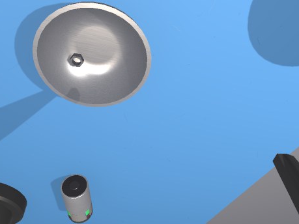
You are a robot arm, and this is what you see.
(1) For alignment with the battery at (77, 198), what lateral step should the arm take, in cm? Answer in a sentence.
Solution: Centering the tool tip on the battery at (77, 198) calls for a sideways translation of 6.0 cm to the left.
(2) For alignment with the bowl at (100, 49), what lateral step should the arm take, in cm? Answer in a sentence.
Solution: Centering the tool tip on the bowl at (100, 49) calls for a sideways translation of 2.5 cm to the left.
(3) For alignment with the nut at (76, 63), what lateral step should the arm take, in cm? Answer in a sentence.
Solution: Centering the tool tip on the nut at (76, 63) calls for a sideways translation of 4.4 cm to the left.
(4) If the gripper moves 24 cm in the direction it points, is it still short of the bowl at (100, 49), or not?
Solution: no
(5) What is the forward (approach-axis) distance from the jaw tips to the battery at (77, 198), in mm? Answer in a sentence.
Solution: For the fingertips to be even with the battery at (77, 198), the arm must advance 102 mm.
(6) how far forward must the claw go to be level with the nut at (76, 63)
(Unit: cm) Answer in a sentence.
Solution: Counting only the direction the gripper points, the nut at (76, 63) is ahead of the jaw tips by 12.7 cm.
